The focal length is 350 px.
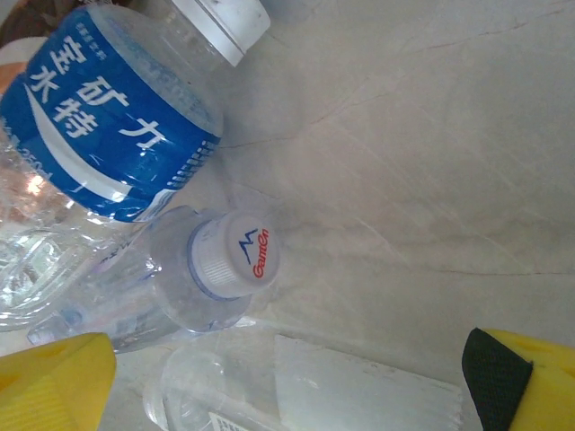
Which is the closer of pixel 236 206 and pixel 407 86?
pixel 407 86

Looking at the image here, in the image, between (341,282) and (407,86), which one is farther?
(341,282)

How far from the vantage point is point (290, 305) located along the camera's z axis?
16.9 centimetres

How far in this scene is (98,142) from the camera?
10.9 cm

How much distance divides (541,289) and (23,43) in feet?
0.698

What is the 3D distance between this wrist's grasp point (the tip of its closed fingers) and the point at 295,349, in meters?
0.089

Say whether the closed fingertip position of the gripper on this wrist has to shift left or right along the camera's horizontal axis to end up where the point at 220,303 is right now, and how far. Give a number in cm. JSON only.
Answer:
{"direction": "left", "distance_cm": 2.5}

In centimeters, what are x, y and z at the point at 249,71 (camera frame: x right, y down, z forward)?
(-1.4, -6.0, 14.5)

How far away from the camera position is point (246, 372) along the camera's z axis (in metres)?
0.200

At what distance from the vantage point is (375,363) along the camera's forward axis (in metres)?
0.154

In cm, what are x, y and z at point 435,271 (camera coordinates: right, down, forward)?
(5.6, 2.0, 12.9)

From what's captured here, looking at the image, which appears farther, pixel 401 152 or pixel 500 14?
pixel 401 152

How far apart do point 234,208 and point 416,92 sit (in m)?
0.094

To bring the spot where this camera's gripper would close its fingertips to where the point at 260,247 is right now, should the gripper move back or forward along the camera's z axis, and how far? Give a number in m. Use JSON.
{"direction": "forward", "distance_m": 0.043}

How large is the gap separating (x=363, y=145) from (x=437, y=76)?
3.2 centimetres

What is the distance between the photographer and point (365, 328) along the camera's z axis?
151mm

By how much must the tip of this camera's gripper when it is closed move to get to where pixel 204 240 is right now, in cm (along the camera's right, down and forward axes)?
(-3.1, -2.6, 3.9)

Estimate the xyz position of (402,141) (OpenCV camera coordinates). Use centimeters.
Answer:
(4.2, -2.6, 12.2)

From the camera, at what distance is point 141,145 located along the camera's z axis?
0.112 m

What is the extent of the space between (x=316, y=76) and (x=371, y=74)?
21 mm

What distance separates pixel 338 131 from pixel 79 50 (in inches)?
3.50

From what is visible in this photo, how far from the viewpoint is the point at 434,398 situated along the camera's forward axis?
0.471ft

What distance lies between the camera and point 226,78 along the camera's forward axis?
0.497 ft

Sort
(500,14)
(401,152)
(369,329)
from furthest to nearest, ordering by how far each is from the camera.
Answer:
(369,329) → (401,152) → (500,14)

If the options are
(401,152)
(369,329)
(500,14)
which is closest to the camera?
(500,14)

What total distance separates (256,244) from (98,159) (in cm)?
6.1

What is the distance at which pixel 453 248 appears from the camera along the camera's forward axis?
0.405 feet
